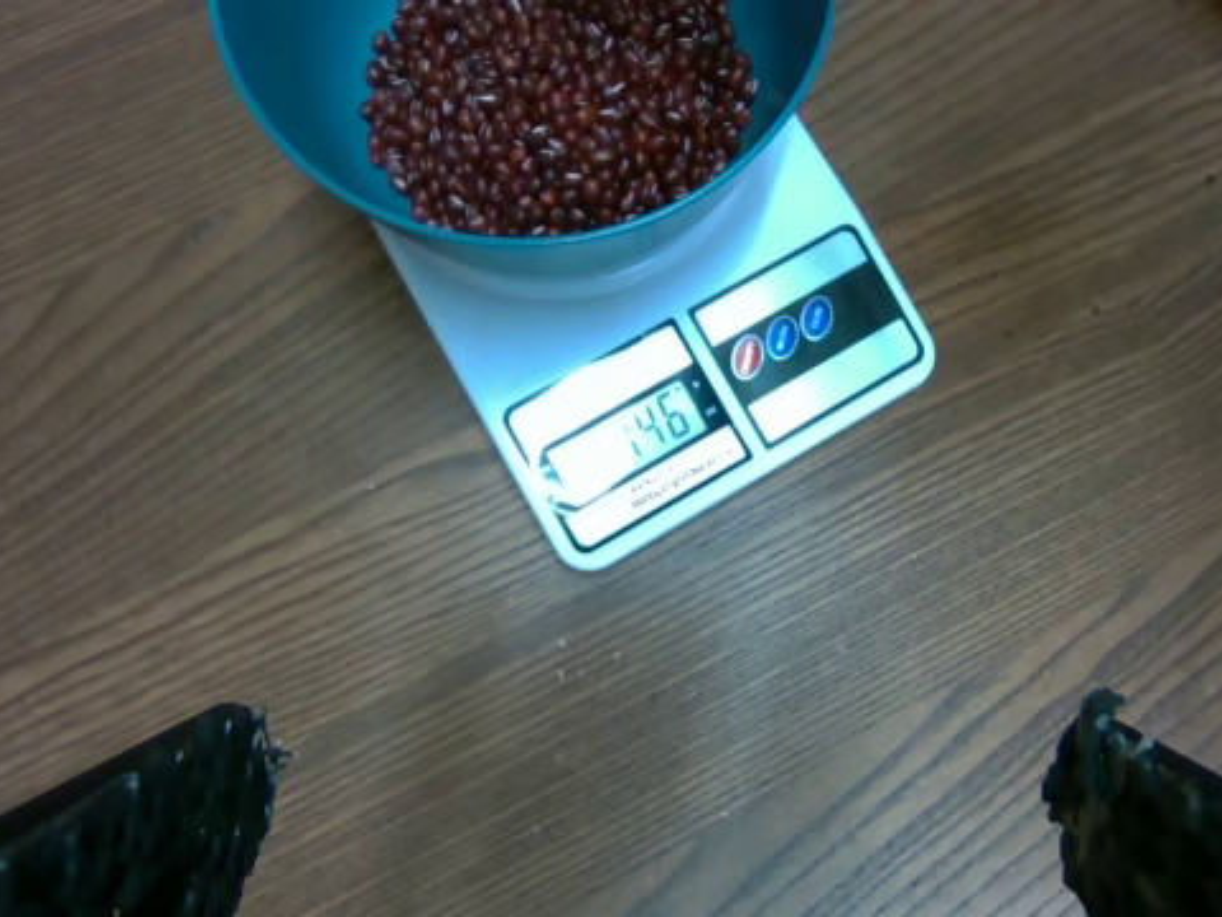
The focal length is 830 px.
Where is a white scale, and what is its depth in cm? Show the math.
Position in the image: (658, 378)
Endpoints: (477, 407), (850, 197)
Span in pixels = sqrt((850 - 477)^2 + (407 - 197)^2) = 428 px
Real span: about 15.2 cm
Distance from the camera = focal length * real span / span in pixels = 830 * 15.2 / 428 = 29.5 cm
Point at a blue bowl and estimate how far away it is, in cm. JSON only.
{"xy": [296, 42], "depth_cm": 24.6}
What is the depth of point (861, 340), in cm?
29.5
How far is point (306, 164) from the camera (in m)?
0.205
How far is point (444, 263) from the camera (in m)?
0.278
